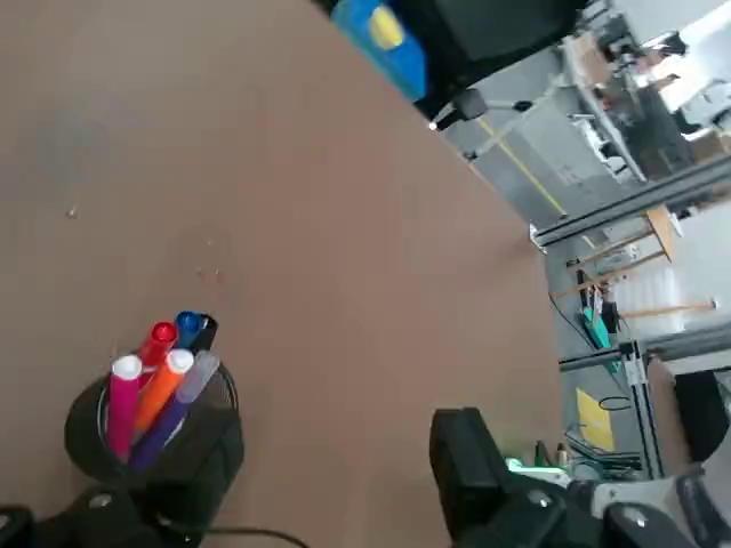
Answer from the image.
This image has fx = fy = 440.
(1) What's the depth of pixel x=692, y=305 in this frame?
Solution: 311.9 cm.
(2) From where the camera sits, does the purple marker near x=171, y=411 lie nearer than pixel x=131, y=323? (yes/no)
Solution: Yes.
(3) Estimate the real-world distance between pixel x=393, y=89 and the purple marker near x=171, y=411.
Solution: 70.6 cm.
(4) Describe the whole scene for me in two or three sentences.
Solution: A brown tabletop fills most of the view, with a dark round holder full of colored markers at the lower left and black gripper parts along the bottom edge. Past the table on the right is a cluttered workspace with metal framing, cables and a yellow item. The view is tilted, so the background looks rotated.
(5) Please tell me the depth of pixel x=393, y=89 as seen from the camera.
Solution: 81.9 cm.
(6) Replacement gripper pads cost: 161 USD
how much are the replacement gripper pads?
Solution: 161 USD
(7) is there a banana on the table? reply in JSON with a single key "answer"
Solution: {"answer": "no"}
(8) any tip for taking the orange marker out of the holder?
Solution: Grip it gently near its white end and pull it along its own axis so the neighboring markers stay put.
